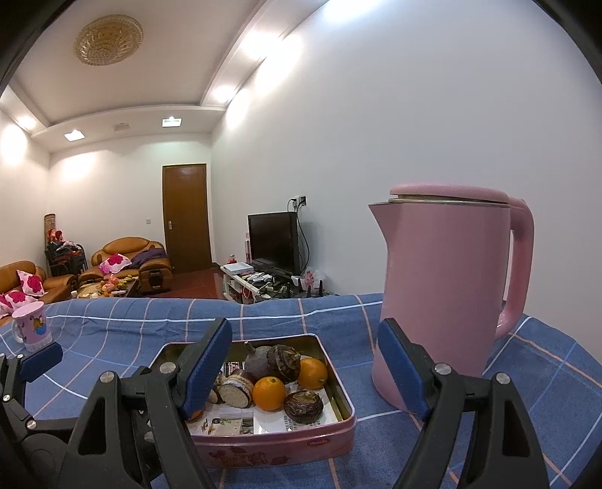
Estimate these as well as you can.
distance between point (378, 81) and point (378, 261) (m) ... 1.02
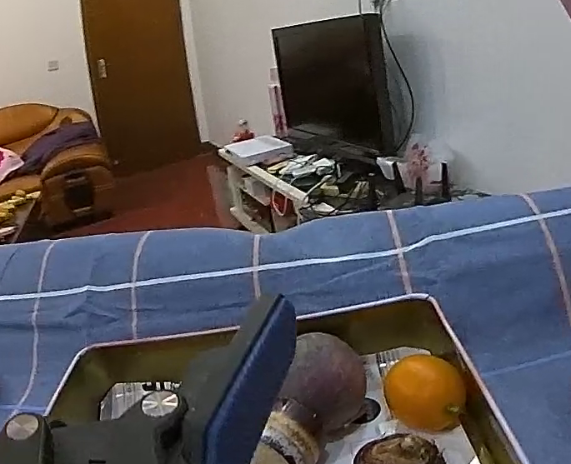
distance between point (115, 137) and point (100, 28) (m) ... 0.93
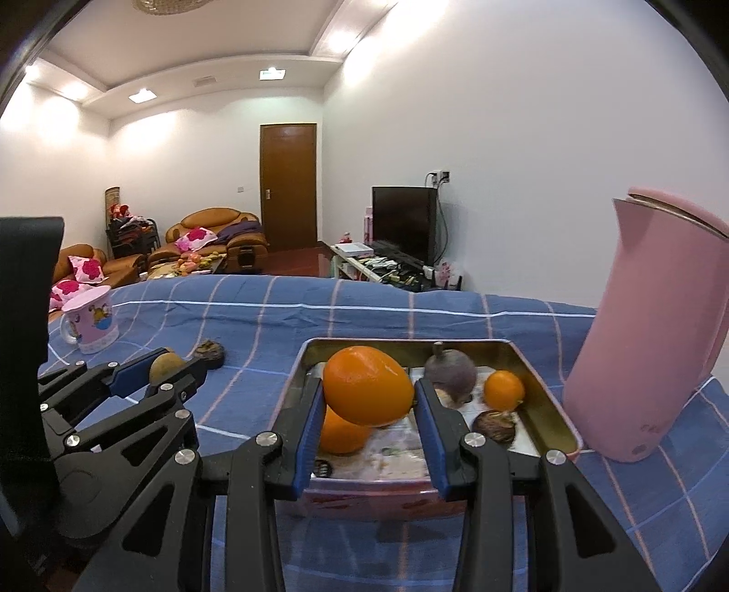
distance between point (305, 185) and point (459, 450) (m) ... 4.55
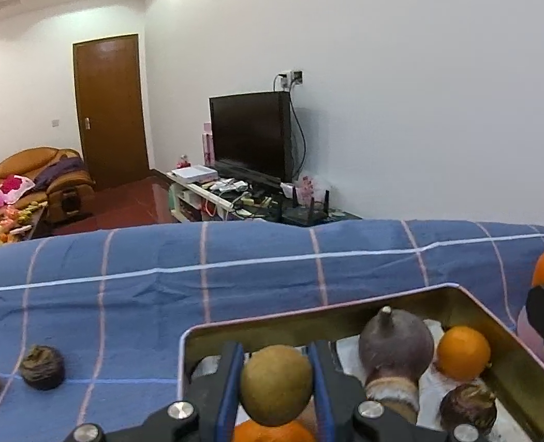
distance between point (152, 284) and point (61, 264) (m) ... 0.10
